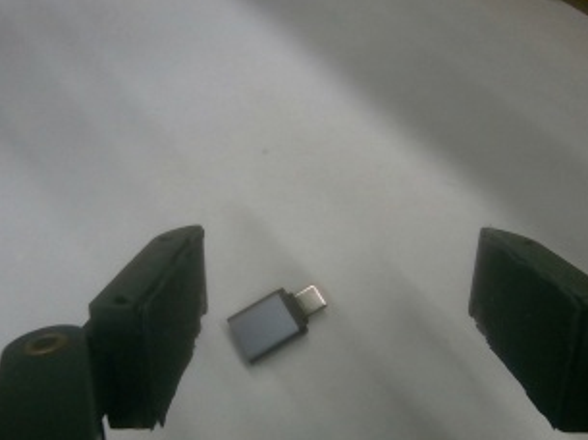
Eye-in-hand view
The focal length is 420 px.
The object referred to as the small grey adapter is roughly 2.8 cm long.
From the image, the width of the small grey adapter is estimated at 1.3 cm.
From where the picture was taken, the small grey adapter is about 11.6 cm away.
